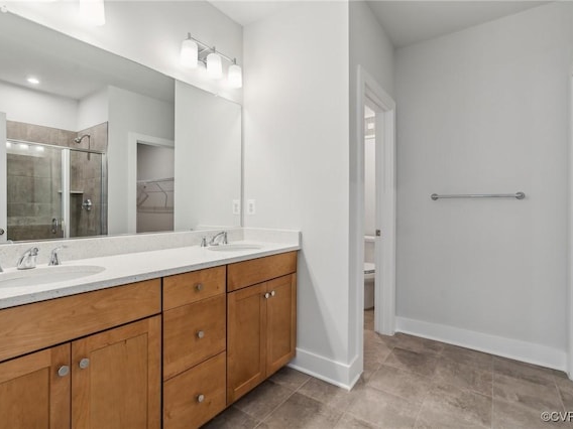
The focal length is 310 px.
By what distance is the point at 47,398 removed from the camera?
2.98ft

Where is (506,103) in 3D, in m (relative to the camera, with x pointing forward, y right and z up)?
(2.28, 1.62, 0.82)

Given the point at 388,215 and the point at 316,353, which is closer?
the point at 316,353

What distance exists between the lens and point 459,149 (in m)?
2.45

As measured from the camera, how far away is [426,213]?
260 cm

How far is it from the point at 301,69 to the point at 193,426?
2.09m

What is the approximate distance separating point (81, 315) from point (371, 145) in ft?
11.9

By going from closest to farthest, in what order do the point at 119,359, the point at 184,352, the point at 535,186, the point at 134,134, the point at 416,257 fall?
the point at 119,359
the point at 184,352
the point at 134,134
the point at 535,186
the point at 416,257

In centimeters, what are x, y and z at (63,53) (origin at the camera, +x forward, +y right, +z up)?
(143, -106, 76)

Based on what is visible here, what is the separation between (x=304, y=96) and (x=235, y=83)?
1.76 feet

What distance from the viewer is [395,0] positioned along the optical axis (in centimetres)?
207

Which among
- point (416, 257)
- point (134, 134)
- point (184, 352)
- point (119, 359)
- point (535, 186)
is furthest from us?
point (416, 257)

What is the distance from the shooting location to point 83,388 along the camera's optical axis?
980 millimetres

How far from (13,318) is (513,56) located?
10.3 ft

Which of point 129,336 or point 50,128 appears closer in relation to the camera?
point 129,336

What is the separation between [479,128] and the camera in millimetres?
2369

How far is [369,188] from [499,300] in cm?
195

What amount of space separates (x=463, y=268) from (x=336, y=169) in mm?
1414

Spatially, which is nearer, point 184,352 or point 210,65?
point 184,352

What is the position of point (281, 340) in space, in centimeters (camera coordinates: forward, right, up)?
(191, -3, -79)

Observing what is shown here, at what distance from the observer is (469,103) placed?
2.41 m

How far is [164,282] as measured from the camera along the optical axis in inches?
48.0

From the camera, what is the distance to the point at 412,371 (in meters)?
2.04
